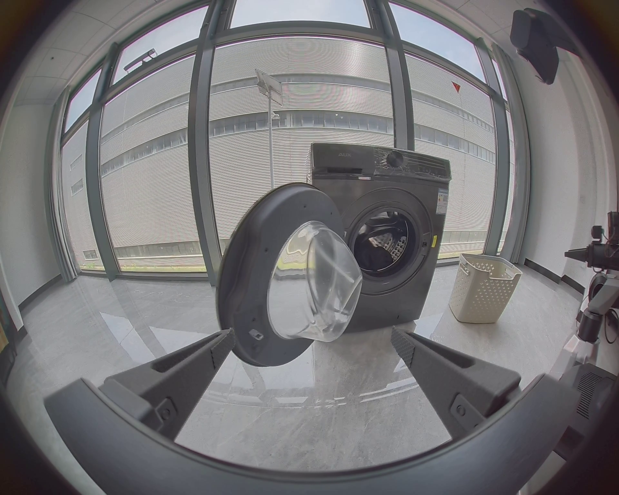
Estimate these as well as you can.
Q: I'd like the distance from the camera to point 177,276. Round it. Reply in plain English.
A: The estimated depth of point 177,276 from the camera is 125 cm.
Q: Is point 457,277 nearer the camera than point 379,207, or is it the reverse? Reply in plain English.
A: In this photo, of point 457,277 and point 379,207, the one closer to the camera is point 379,207.
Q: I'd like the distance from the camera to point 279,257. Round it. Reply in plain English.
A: The depth of point 279,257 is 29 cm.
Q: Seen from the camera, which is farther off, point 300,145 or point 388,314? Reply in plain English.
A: For point 300,145 versus point 388,314, the deeper object is point 300,145.
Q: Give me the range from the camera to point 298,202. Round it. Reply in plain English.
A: Point 298,202 lies at roughly 31 cm from the camera.
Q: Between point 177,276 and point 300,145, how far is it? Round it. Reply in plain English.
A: From point 300,145 to point 177,276 it is 149 cm.
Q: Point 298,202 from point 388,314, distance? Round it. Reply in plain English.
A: The distance of point 298,202 from point 388,314 is about 73 cm.
